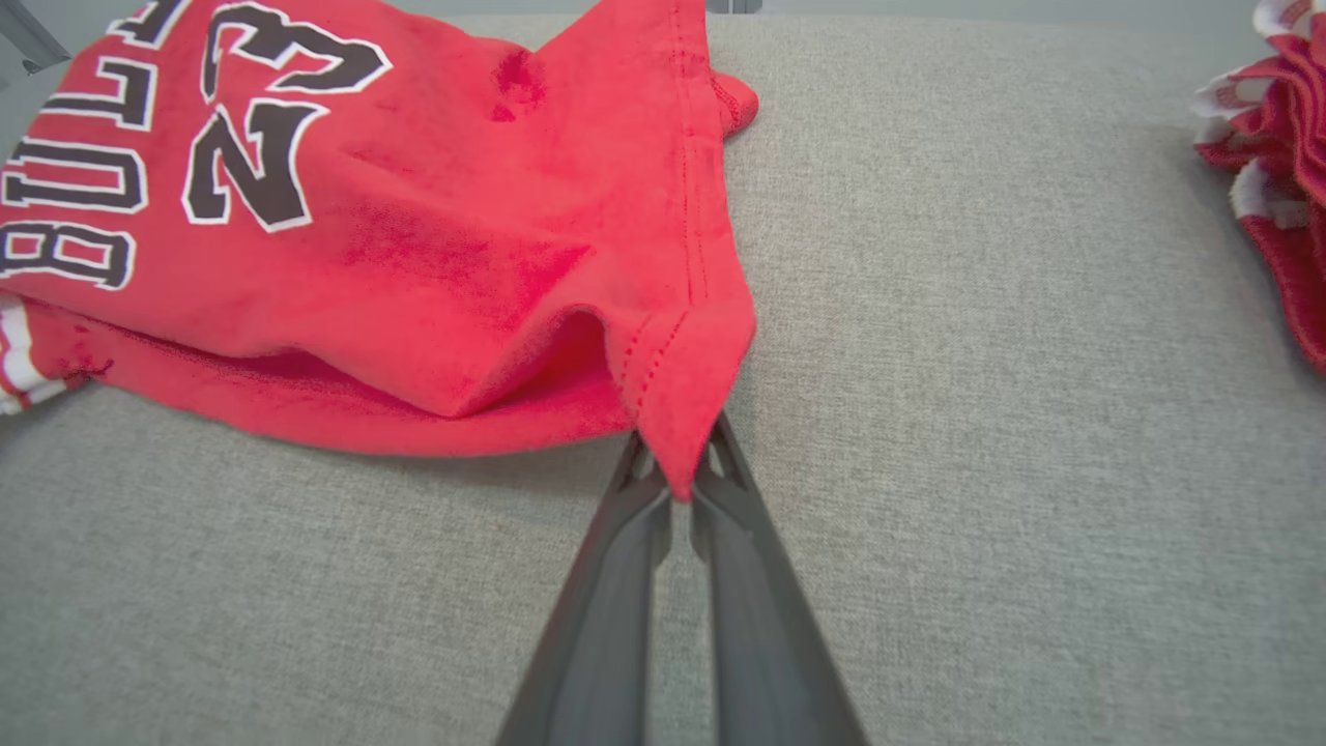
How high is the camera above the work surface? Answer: Roughly 14.9cm.
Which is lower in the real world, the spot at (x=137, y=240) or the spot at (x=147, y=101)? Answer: The spot at (x=137, y=240).
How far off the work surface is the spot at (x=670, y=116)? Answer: Roughly 1.7cm.
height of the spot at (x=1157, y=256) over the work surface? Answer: Roughly 0.0cm.
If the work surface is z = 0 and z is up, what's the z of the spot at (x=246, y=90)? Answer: Roughly 5.9cm.
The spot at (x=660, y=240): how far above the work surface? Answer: Roughly 1.6cm.
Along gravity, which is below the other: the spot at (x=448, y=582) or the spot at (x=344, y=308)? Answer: The spot at (x=448, y=582).
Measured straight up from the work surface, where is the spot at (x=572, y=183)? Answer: Roughly 1.7cm.
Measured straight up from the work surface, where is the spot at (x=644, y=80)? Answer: Roughly 1.9cm.
